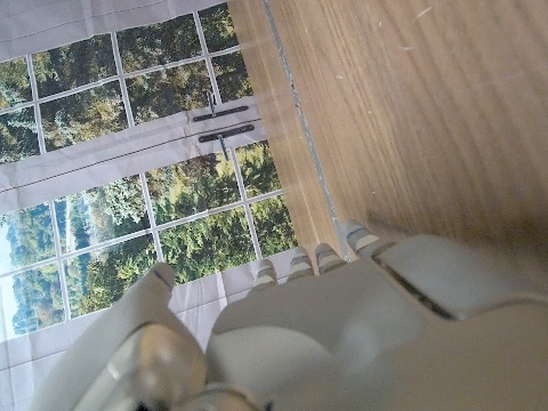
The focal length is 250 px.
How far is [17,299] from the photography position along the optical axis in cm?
45.1

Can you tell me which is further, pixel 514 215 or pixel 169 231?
pixel 169 231

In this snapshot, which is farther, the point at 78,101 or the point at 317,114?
the point at 78,101

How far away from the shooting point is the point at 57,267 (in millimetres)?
471

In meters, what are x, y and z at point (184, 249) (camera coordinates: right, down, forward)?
(-0.188, 0.084, 0.509)

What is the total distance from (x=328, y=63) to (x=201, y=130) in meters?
0.400

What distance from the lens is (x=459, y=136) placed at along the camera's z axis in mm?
117

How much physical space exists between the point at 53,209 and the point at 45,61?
325 mm

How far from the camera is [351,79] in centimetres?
18.4

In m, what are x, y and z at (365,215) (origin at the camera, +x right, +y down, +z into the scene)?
(0.073, 0.008, 0.215)

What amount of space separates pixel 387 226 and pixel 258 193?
380mm

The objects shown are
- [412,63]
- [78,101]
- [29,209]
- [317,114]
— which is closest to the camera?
[412,63]

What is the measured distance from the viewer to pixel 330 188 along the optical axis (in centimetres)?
27.6

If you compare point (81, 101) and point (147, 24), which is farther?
point (147, 24)

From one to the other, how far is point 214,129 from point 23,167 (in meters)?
0.417

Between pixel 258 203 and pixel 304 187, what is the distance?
0.623ft

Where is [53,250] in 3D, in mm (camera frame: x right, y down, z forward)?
(-454, 85, 476)

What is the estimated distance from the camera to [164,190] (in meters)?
0.520

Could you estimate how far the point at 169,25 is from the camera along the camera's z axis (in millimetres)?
591

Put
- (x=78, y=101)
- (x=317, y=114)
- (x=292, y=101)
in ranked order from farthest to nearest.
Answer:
1. (x=78, y=101)
2. (x=292, y=101)
3. (x=317, y=114)

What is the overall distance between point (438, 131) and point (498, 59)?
0.111 feet

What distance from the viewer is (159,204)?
515 mm

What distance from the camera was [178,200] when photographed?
1.710 feet
